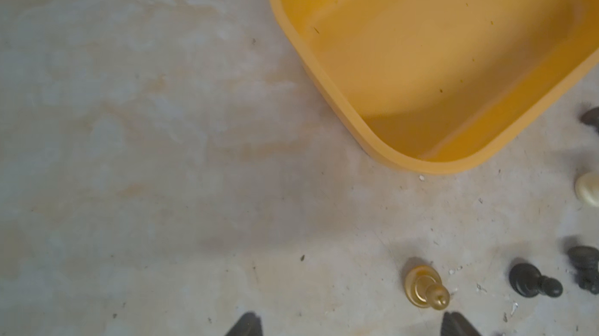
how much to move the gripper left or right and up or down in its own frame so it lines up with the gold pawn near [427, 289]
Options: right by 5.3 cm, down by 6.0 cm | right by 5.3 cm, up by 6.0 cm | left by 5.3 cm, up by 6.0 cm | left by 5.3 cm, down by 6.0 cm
right by 5.3 cm, down by 6.0 cm
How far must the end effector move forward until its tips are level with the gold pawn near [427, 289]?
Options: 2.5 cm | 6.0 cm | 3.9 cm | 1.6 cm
6.0 cm
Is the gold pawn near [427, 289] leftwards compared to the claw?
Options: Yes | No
No
